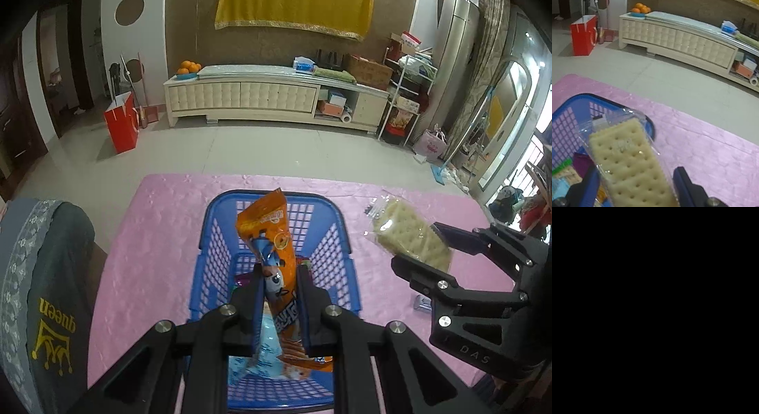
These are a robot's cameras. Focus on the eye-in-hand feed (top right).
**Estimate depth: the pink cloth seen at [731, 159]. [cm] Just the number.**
39.0

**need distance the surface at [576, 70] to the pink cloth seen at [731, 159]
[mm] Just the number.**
1433

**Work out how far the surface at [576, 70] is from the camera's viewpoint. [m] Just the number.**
1.391

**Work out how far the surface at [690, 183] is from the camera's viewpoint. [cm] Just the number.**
9.3

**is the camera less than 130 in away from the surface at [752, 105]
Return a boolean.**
true

